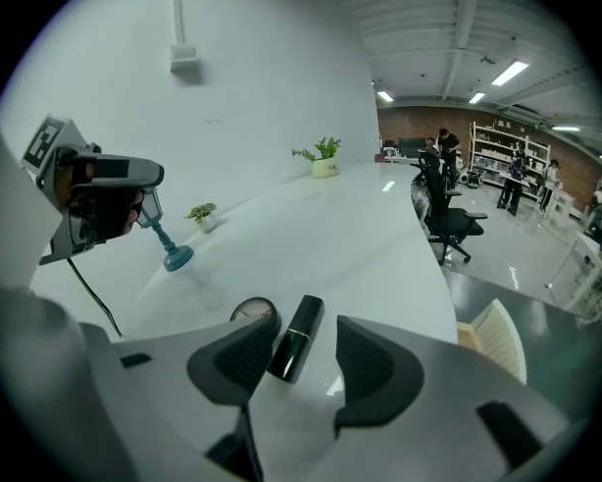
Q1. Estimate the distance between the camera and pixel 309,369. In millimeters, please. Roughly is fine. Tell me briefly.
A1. 96 mm, roughly.

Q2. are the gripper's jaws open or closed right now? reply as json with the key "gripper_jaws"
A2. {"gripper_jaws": "open"}

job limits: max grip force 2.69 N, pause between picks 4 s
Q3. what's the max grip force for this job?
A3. the max grip force is 2.69 N.

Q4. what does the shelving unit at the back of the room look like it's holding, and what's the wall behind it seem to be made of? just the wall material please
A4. brown brick or wood-like panels

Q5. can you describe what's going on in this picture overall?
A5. a gripper is hovering over a glossy white table with a shiny black tube and a small round object between its jaws, and a couple of little potted plants sit further along by the wall. on the left, another handheld device is near a teal tool. in the background there's an open workspace with a black office chair, shelves and a few people.

